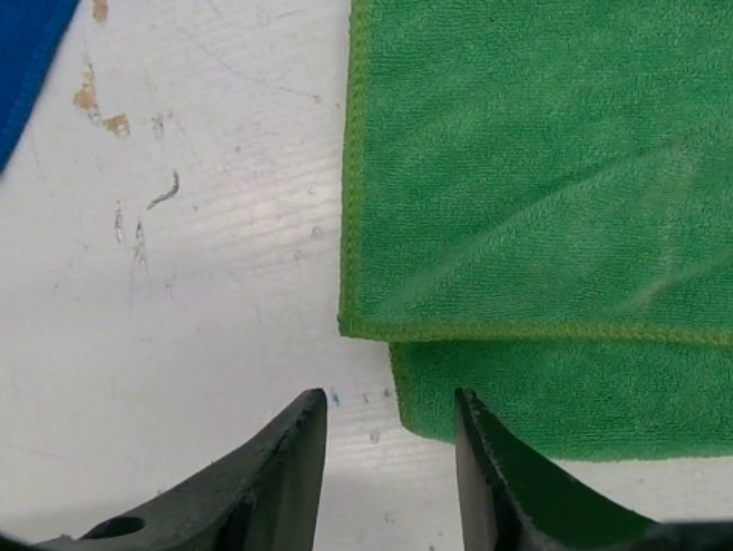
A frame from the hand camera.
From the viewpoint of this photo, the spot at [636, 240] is 17.5 cm away.
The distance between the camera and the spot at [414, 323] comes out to 18.0 cm.
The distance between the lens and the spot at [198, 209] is 21.0 cm.
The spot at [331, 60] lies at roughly 19.5 cm from the camera.
